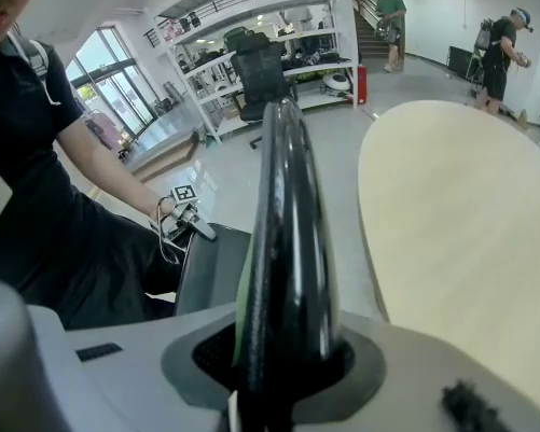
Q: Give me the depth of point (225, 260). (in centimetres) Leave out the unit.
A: 40.3
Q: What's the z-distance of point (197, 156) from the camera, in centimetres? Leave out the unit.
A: 225.8
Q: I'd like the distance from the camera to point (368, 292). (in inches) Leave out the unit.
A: 29.5
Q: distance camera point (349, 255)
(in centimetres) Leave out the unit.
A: 89.0
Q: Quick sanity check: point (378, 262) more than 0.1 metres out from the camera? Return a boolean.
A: True
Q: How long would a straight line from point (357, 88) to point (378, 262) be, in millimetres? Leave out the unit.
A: 2469
